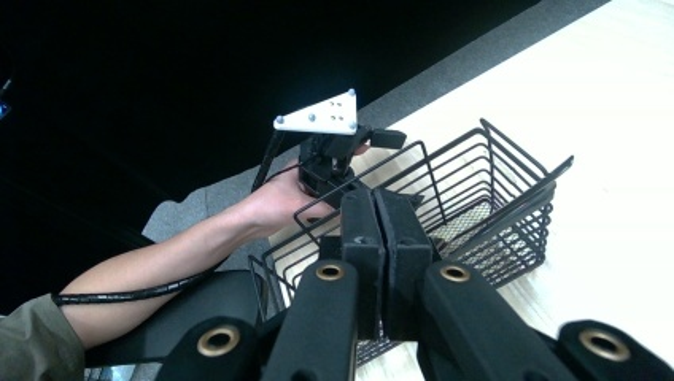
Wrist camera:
Along the camera's viewing axis, the basket @ 477,207 is 37 centimeters out.
Looking through the camera, the spot at pixel 547,140 is about 38 centimeters away.
The scene depth at the spot at pixel 453,18 is 120 centimeters.
The depth of the spot at pixel 223,156 is 131 centimeters.
Comparing the spot at pixel 433,318 and the spot at pixel 124,180, the more distant object is the spot at pixel 124,180.
